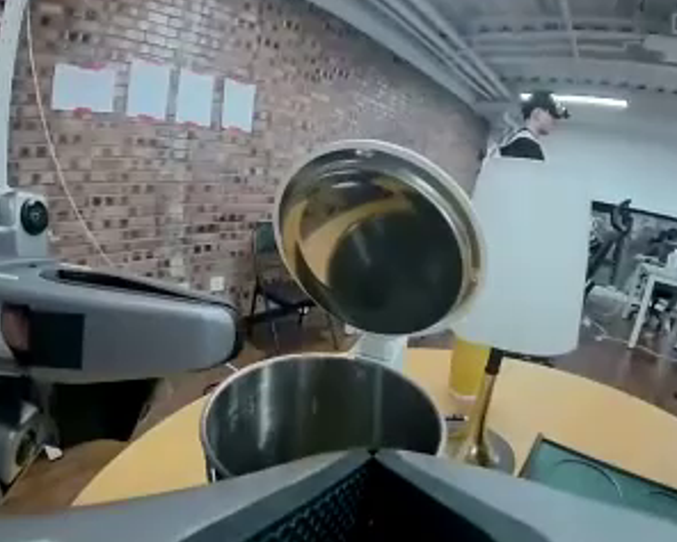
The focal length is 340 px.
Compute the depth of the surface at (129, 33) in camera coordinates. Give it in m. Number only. 1.459
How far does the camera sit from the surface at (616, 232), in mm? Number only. 1474
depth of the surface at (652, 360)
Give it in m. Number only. 2.282
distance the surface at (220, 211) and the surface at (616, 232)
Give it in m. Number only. 2.309
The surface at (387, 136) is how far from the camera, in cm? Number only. 321.0
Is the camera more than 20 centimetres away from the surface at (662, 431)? Yes
